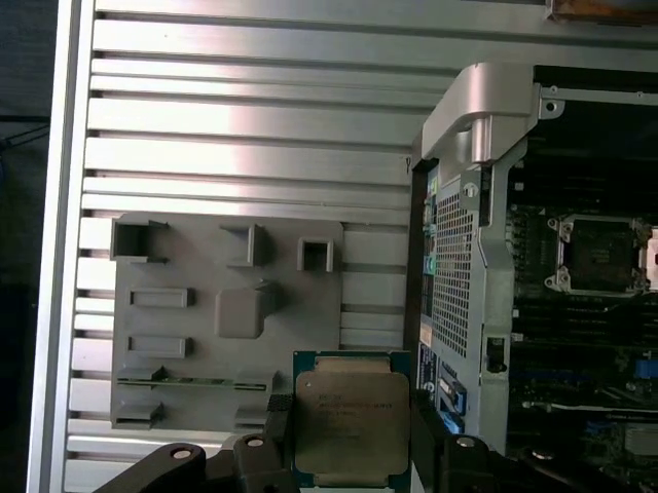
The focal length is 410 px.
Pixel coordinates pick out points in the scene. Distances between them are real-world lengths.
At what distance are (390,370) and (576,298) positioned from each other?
1.003ft

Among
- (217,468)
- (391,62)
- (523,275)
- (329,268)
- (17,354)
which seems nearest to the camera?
(217,468)

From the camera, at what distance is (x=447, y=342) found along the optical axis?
0.295 metres

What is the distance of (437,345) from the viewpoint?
32.2cm

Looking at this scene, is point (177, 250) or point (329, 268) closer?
point (329, 268)

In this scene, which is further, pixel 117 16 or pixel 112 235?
pixel 117 16

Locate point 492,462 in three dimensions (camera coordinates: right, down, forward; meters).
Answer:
(0.045, 0.057, 0.109)

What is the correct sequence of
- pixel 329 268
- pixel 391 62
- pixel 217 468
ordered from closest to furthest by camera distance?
pixel 217 468
pixel 329 268
pixel 391 62

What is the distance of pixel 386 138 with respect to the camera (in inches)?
15.91

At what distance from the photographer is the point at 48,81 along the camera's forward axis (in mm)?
1281

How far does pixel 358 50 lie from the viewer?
406 mm

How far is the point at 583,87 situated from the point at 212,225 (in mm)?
314

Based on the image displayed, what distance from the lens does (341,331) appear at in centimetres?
40.0

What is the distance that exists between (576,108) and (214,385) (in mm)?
356

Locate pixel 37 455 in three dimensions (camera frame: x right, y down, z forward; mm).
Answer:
(-284, 201, 396)

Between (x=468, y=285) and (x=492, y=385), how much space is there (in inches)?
2.45

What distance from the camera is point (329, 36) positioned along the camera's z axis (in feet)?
1.333

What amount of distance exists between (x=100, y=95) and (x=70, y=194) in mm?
105

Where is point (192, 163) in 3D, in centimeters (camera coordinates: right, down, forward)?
(-13.3, -8.6, 40.4)

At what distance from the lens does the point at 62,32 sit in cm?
40.6

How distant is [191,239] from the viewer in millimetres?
395

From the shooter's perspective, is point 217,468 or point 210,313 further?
point 210,313

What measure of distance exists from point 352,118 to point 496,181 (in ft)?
0.649
